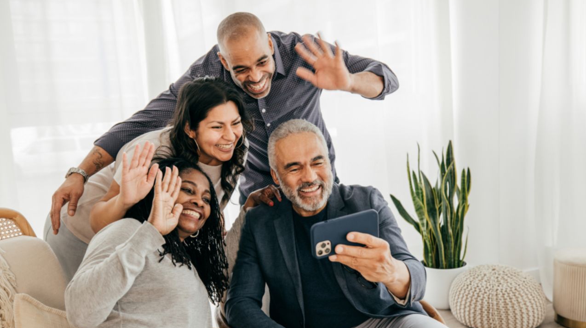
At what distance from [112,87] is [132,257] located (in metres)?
1.79

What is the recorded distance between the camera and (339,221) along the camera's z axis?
5.61 feet

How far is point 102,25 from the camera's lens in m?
2.91

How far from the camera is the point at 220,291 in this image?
1.99 m

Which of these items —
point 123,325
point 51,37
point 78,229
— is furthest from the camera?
point 51,37

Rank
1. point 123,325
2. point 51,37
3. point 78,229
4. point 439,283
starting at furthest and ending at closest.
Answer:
point 439,283, point 51,37, point 78,229, point 123,325

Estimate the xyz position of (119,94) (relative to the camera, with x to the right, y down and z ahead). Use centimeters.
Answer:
(-102, -41, 299)

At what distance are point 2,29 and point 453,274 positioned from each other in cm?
313

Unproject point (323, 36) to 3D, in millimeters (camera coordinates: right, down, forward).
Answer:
(207, -878, 3476)

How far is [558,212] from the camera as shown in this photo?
3734 millimetres

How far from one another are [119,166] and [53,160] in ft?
4.22

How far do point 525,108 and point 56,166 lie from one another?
3254 millimetres

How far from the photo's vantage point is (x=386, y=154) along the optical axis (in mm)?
3792

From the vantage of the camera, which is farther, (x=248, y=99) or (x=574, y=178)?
(x=574, y=178)

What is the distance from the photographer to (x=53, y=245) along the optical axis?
6.89 ft

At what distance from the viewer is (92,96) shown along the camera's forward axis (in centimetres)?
294

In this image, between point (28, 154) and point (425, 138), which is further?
point (425, 138)

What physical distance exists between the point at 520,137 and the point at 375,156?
1.13m

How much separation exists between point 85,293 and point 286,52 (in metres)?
1.41

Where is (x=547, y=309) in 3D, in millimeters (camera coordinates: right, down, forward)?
(1767, 1012, 3506)

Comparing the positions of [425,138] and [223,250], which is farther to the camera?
[425,138]

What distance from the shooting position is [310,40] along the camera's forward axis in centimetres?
203

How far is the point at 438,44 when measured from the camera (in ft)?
12.4
